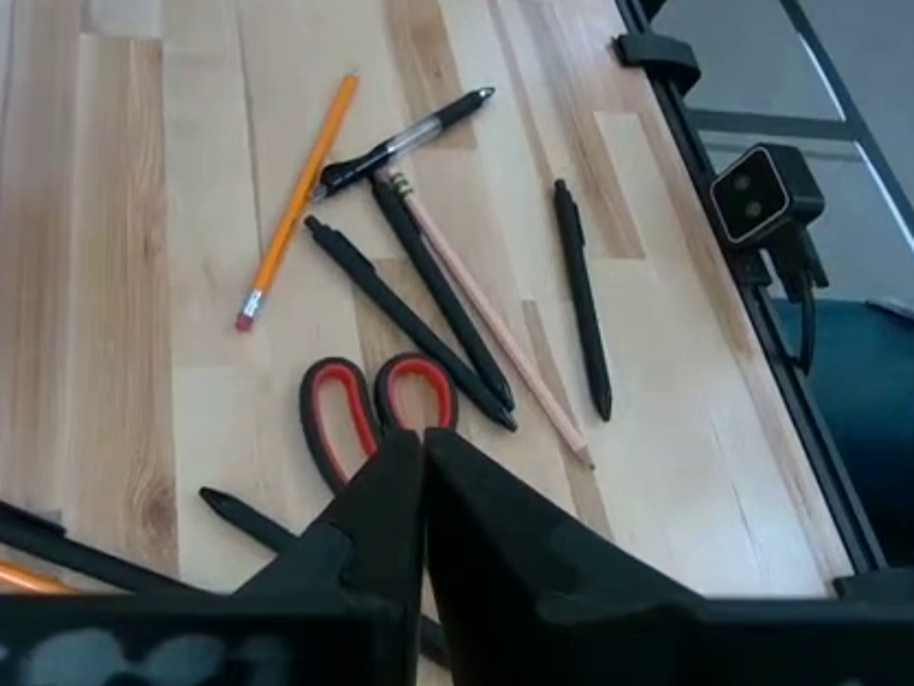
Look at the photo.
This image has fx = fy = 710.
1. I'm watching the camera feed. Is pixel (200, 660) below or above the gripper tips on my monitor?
Below
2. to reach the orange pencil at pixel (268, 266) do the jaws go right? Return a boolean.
False
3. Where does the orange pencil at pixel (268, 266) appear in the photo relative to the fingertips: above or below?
Above
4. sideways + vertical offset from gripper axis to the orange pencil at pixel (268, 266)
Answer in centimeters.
Left by 5.7 cm, down by 2.9 cm
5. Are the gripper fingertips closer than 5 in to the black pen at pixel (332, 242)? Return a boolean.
False
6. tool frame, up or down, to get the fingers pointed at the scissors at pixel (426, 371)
Down
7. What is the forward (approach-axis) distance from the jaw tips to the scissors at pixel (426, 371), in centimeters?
About 21.3 cm
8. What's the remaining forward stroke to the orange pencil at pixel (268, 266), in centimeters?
About 23.5 cm
